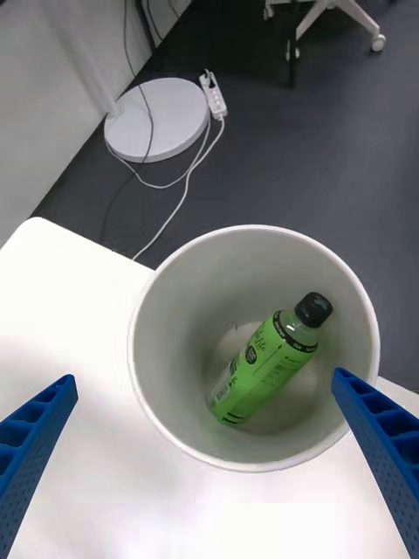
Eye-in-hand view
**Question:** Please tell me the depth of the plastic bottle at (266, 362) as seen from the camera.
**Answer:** about 0.362m

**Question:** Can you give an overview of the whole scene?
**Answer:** Seen from above, a white table holds a round white container with a green, black-capped bottle inside, and two blue gripper fingers reach in from the sides. Beyond the table is a dark floor with a round white base, a white power strip and some cables. Part of a wheeled chair base is visible at the top.

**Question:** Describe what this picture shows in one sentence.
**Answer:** A green bottle with a black cap lies inside a round white container on a white table, with blue gripper fingers at either side.

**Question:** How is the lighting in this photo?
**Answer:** Bright on the white table, darker on the floor

